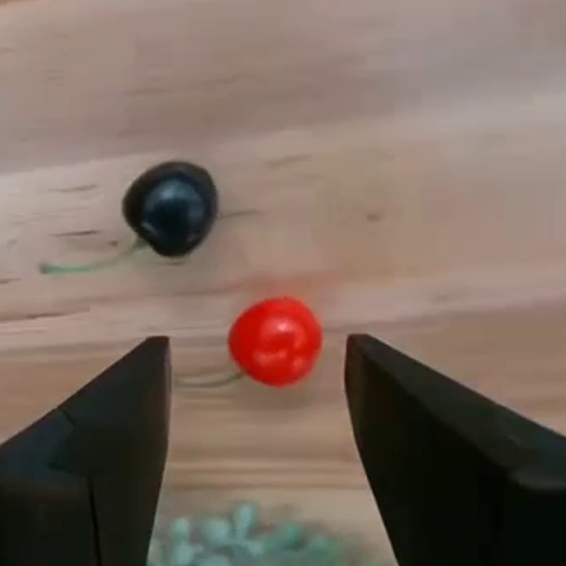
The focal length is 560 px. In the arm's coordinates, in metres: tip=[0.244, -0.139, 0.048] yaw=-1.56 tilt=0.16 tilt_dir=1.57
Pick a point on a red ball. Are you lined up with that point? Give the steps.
Red ball: at (276, 338)
Where the gripper would land: (279, 258)
Gap right in the picture ≈ 0.001 m
Gap up in the picture ≈ -0.017 m
Picture right, in the arm's axes = (cos(yaw), sin(yaw)) = (cos(-1.56), sin(-1.56)) = (0.011, -1.000)
Picture up, in the arm's axes = (-sin(yaw), cos(yaw)) = (1.000, 0.011)
Move = gap right · picture right + gap up · picture up = 0.001 · (0.011, -1.000) + (-0.017) · (1.000, 0.011) = (-0.017, -0.001) m
New position = tip + move = (0.244, -0.139) + (-0.017, -0.001) = (0.227, -0.140) m
Distance to move = √((-0.017)² + (-0.001)²) = 0.017 m
Lined up (within 0.02 m)? 0.017 < 0.02, so yes
